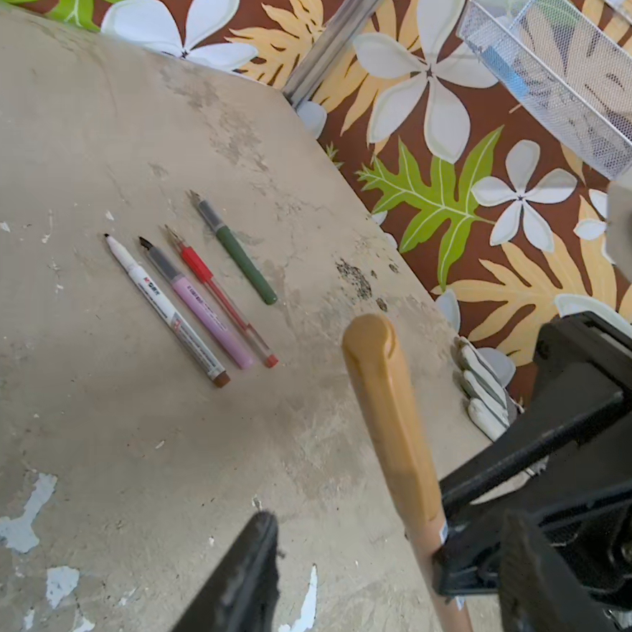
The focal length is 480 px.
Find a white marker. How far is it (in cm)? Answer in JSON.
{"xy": [145, 283], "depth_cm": 33.8}
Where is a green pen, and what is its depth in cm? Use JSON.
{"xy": [217, 226], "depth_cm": 43.6}
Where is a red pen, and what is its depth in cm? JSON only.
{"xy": [194, 262], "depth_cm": 38.6}
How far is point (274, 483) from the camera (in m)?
0.325
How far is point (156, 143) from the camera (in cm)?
45.8
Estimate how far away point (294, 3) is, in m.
0.698
